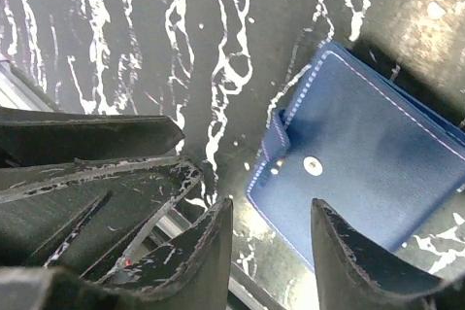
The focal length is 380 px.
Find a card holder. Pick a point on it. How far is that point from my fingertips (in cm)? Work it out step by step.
Where the fingertips would meet: at (273, 210), depth ≈ 14.9 cm
Card holder: at (354, 144), depth ≈ 15.8 cm
Forward = object depth - fingertip depth = 15.8 - 14.9 = 0.9 cm
Right of the fingertips ≈ 3.4 cm
Down from the fingertips ≈ -2.6 cm
Distance = sqrt(forward^2 + right^2 + down^2) = sqrt(0.9^2 + 3.4^2 + (-2.6)^2) = 4.4 cm
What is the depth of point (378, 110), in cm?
14.7
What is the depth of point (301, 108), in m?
0.169
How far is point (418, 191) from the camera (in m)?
0.149
